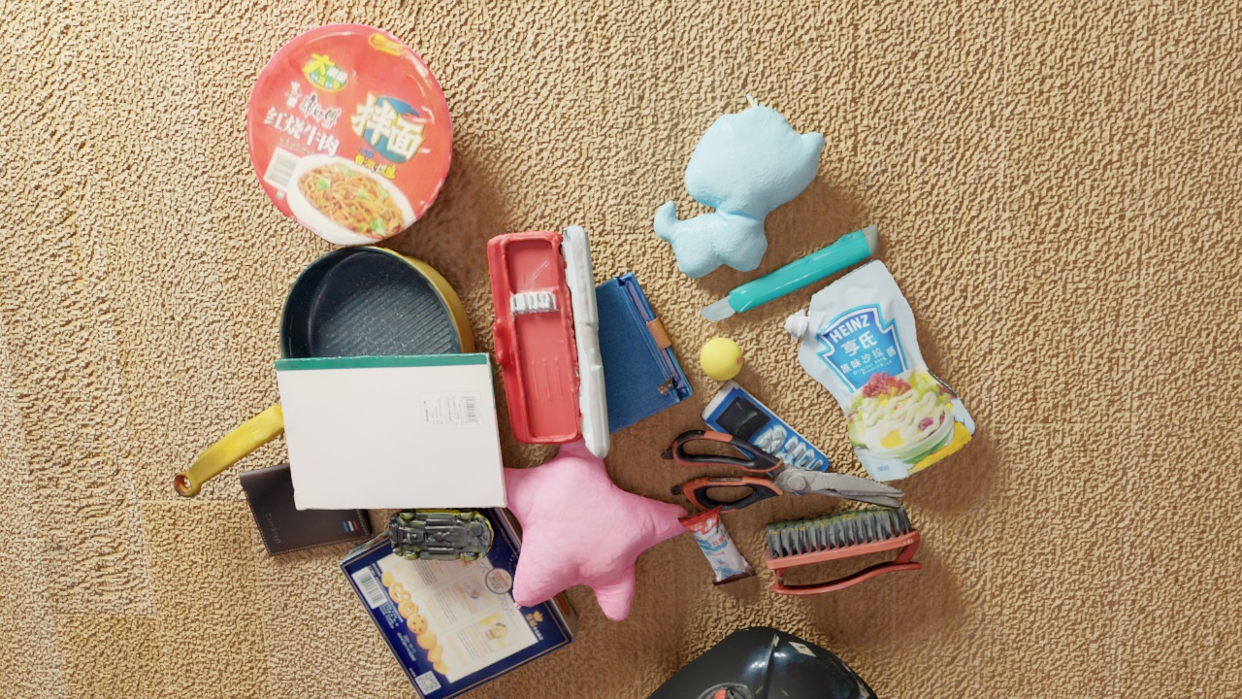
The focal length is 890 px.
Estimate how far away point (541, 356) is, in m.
0.768
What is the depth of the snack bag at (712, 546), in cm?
86.7
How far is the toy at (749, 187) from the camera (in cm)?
80.1
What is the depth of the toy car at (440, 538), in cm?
85.3
